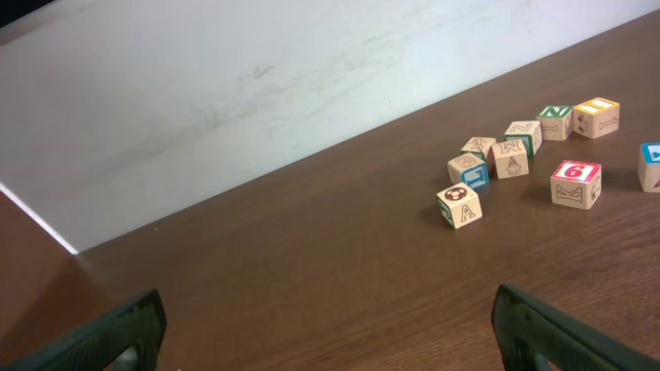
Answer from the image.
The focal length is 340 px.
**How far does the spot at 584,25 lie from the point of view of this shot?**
57.8 cm

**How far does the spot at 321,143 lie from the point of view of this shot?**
63.4 cm

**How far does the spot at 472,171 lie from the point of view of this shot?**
36.2 cm

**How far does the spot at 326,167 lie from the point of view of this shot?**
56.9 cm

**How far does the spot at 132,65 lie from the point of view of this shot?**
53.6 cm

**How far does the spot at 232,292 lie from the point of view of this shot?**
39.5 cm

